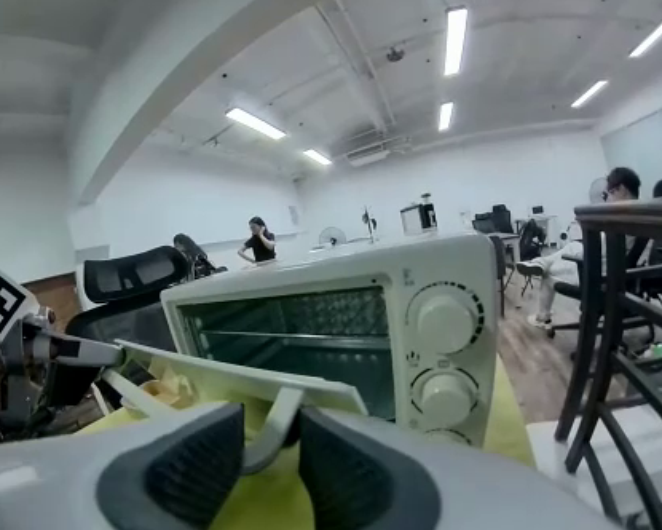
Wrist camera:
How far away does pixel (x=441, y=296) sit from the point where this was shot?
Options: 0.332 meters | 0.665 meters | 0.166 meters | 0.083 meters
0.166 meters
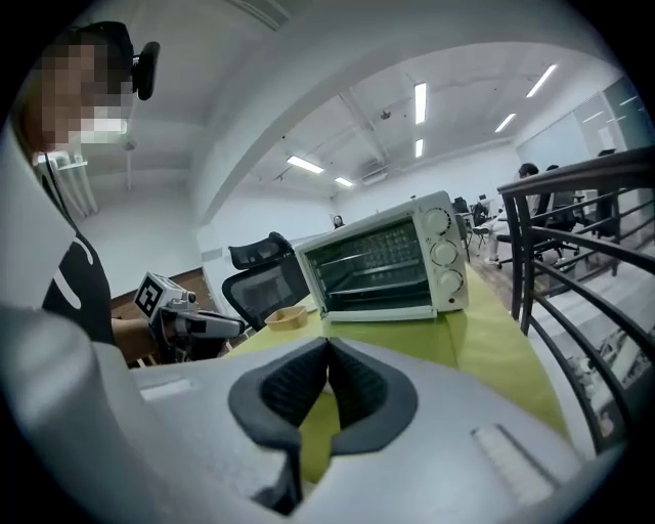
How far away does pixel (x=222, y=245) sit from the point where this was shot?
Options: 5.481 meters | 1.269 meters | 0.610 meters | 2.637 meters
2.637 meters
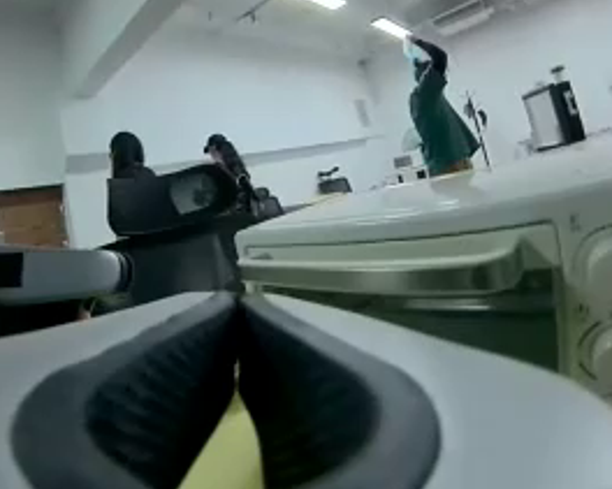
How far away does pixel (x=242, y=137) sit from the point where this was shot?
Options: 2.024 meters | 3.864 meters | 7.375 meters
3.864 meters
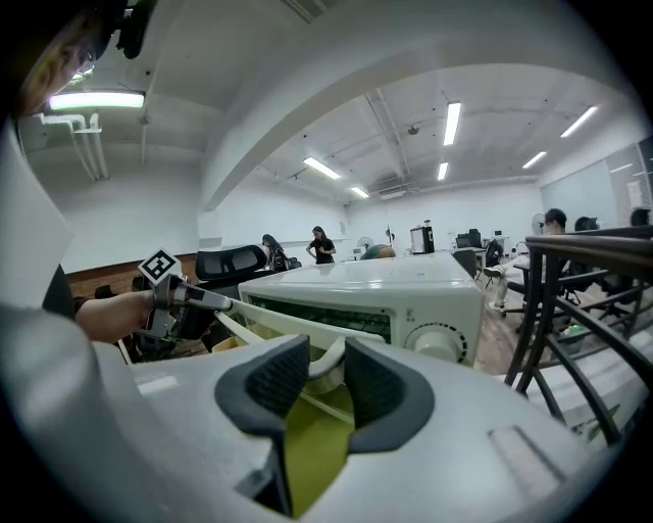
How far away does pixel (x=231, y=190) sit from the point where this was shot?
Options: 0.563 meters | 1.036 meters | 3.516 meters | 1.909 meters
1.909 meters
